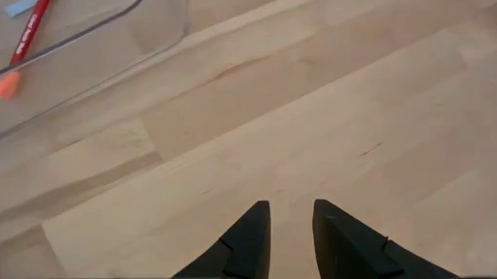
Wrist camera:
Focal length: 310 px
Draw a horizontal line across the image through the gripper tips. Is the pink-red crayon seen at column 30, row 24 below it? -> No.
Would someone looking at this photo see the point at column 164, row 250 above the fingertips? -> No.
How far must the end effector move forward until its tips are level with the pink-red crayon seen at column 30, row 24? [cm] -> 18.2 cm.
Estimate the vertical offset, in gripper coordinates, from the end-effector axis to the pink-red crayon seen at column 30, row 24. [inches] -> 3.0 in up.
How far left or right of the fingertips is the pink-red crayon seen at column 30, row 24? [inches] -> 7.9 in left.
